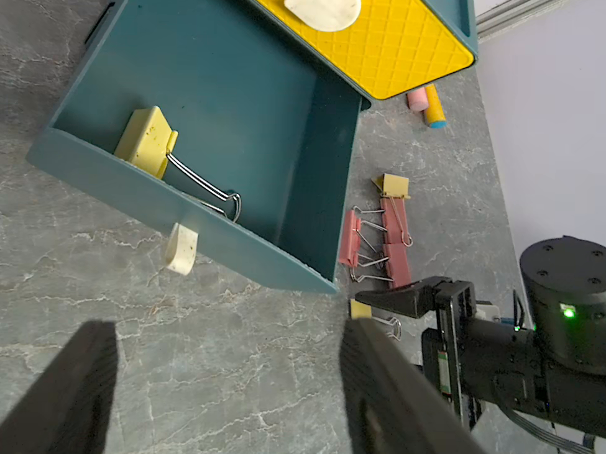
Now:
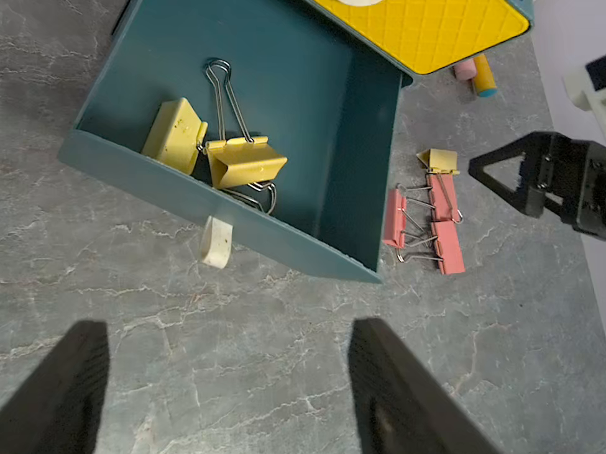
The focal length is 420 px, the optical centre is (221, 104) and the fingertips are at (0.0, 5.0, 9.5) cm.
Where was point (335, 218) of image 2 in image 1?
[295, 232]
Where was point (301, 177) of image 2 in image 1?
[263, 191]
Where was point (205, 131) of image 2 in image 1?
[175, 140]
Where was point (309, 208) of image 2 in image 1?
[270, 221]
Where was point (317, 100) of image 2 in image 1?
[282, 119]
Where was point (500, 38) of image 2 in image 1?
[449, 70]
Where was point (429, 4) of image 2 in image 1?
[387, 34]
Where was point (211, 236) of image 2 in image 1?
[177, 243]
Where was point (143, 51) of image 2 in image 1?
[118, 59]
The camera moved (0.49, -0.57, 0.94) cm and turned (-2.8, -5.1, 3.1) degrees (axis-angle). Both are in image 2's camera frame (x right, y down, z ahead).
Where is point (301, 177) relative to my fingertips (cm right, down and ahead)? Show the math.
Match in image 1: (263, 191)
Lens distortion: small
With the camera's turn undone = (263, 191) rotated by (2.8, 5.1, -3.1) degrees = (305, 167)
Disparity in y = 167 − 177 = -10 px
Pixels from centre = 167 − 104 = 63 px
Depth = (focal length × move down − pixels from centre × move ahead) / disparity = (420 × (-0.57) − 63 × 0.94) / (-10) = (-239.4 − 59.22) / (-10) = -298.62 / (-10) = 29.9 cm
Right of the camera ≈ 5.7 cm
Down from the camera ≈ 4.9 cm
Offset = (right, down, depth) − fingertips = (5.7, 4.9, 29.9) − (0.0, 5.0, 9.5) = (5.7, -0.1, 20.4) cm
Would closing now pinch that exact spot? no
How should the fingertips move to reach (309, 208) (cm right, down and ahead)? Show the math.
Match in image 1: (270, 221)
Lens distortion: small, but non-square pixels can throw off triangulation
Depth by eye ≈ 29.8 cm
Right of the camera ≈ 6.2 cm
Down from the camera ≈ 6.9 cm
Offset = (right, down, depth) − fingertips = (6.2, 6.9, 29.8) − (0.0, 5.0, 9.5) = (6.2, 1.9, 20.3) cm
Would closing now pinch that exact spot? no
